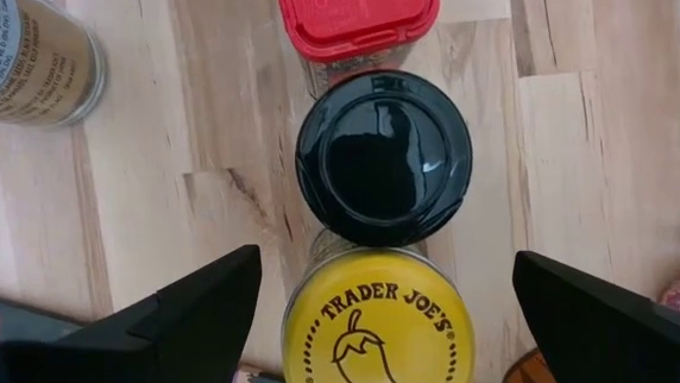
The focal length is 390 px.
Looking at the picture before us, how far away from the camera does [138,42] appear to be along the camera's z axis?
196mm

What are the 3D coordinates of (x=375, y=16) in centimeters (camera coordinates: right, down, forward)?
(1.1, -5.3, 11.6)

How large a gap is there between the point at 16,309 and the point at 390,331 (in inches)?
7.87

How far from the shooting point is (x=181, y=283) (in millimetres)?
80

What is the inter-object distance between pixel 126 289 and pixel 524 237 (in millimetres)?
209

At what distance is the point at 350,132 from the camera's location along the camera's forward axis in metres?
0.093

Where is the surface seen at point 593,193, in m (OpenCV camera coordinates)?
(0.136, 0.001, 0.201)

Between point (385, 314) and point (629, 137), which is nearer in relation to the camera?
point (385, 314)

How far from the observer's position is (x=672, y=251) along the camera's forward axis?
7.95 inches

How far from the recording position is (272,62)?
0.646 ft

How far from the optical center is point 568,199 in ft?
0.658

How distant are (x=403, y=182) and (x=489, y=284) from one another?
13.6 centimetres

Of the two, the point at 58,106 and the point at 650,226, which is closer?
the point at 58,106

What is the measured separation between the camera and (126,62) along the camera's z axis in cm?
19.6

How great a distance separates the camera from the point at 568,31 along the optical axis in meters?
0.198

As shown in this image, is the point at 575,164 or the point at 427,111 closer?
the point at 427,111

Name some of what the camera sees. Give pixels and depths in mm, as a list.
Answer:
- black round lid (383,157): 93 mm
- yellow lid (379,332): 91 mm
